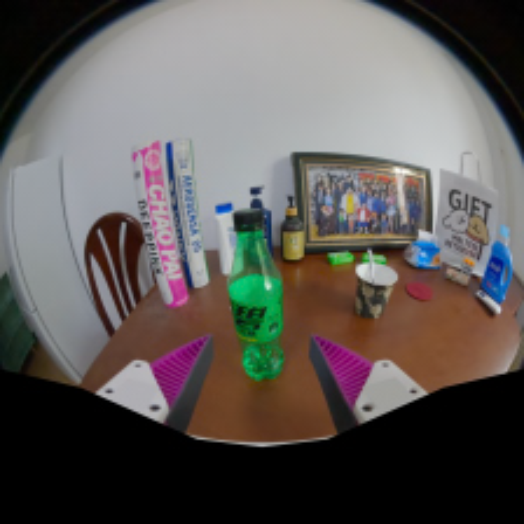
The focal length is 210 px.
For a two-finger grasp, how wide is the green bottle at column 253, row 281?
60 millimeters
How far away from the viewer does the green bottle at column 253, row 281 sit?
213 millimeters
